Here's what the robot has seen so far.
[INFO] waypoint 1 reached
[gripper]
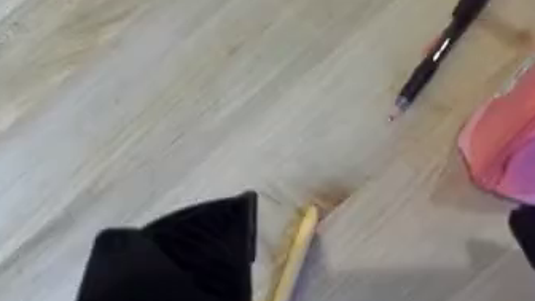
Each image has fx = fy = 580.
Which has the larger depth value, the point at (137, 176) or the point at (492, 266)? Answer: the point at (137, 176)
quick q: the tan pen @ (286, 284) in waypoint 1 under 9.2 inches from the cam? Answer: no
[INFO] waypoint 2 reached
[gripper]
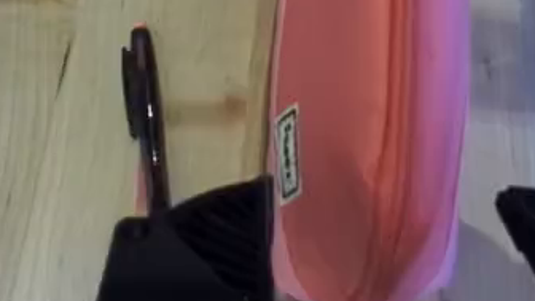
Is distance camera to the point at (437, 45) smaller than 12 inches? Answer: yes
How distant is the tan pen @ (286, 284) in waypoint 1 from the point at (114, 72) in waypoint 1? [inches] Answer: 8.6 inches
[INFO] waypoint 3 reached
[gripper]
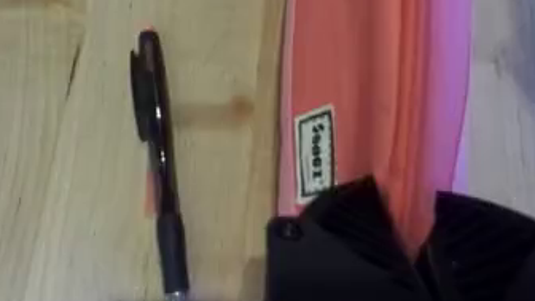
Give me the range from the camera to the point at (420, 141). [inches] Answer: 7.0 inches
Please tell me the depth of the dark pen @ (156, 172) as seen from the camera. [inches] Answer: 10.3 inches
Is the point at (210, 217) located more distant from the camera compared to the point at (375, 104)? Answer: yes
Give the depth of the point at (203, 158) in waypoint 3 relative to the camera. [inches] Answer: 10.7 inches
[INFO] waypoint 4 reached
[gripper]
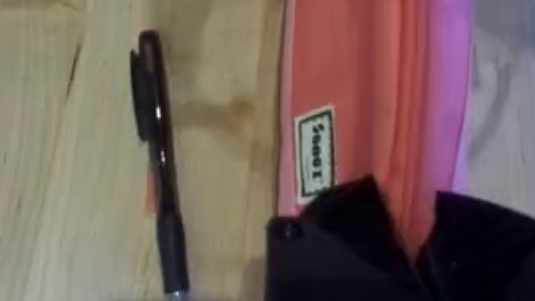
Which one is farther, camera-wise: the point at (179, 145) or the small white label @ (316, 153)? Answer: the point at (179, 145)
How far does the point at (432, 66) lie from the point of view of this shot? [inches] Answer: 7.3 inches
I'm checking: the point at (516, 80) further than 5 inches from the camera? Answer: yes
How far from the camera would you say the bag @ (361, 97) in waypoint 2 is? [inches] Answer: 7.5 inches
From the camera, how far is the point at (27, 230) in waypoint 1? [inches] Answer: 17.4 inches
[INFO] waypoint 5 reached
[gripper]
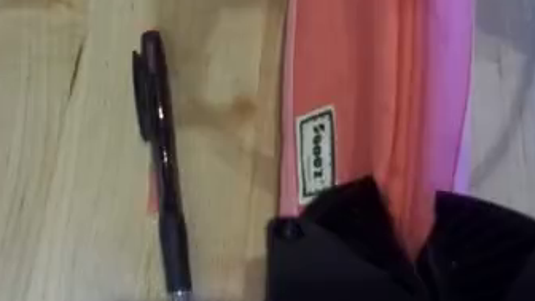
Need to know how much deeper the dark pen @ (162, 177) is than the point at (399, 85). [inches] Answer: 3.0 inches
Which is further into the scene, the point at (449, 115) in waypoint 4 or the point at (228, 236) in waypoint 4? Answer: the point at (228, 236) in waypoint 4
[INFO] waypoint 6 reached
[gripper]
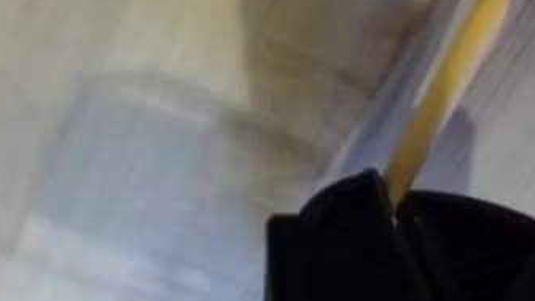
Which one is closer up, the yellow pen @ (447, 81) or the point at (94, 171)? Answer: the yellow pen @ (447, 81)
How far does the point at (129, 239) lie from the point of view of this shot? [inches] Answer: 9.0 inches
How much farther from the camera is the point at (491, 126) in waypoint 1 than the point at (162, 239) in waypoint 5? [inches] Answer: 4.0 inches
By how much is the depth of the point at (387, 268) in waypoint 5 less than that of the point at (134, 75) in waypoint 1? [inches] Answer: 12.5 inches
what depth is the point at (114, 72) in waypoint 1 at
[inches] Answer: 18.3 inches
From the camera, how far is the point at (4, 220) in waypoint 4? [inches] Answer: 10.1 inches
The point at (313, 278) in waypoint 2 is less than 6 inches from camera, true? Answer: no
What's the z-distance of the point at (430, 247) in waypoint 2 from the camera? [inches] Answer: 7.7 inches
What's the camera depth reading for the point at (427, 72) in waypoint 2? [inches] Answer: 7.4 inches
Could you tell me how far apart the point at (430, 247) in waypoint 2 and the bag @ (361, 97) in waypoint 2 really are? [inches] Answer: 2.2 inches
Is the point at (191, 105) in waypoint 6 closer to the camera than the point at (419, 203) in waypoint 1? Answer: yes
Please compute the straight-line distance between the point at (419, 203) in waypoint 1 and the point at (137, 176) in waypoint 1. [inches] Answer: 8.1 inches
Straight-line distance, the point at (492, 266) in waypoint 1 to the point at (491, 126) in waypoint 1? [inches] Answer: 3.6 inches
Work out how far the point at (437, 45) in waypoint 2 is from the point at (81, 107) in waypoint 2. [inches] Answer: 6.6 inches
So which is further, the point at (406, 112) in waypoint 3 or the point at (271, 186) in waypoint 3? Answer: the point at (271, 186) in waypoint 3
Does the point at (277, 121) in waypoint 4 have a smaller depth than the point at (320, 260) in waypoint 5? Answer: no
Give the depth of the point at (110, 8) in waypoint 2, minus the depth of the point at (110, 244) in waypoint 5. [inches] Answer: 1.6 inches
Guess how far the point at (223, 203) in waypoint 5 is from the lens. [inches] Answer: 10.4 inches
